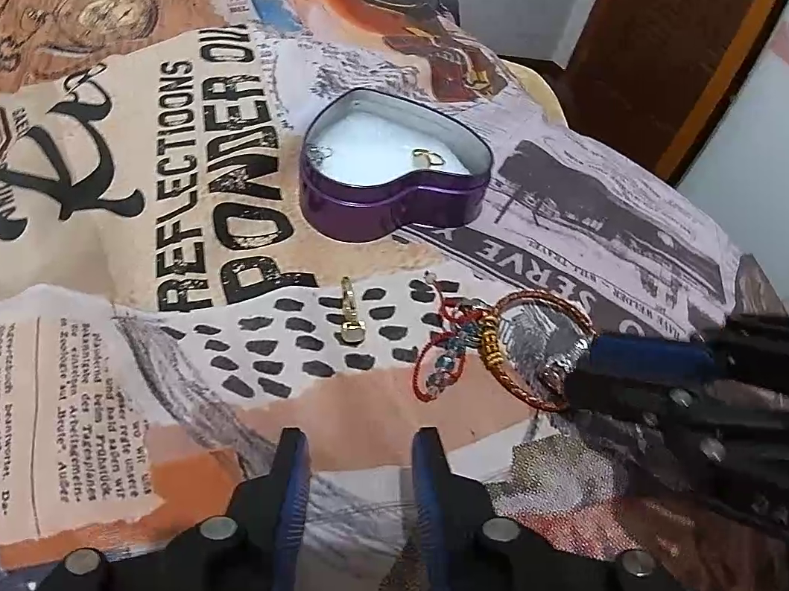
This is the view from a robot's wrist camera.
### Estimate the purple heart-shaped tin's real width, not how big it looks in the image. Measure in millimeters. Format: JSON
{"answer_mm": 97}

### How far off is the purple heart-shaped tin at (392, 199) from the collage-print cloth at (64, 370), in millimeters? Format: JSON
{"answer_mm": 157}

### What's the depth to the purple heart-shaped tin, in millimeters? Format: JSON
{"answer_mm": 209}

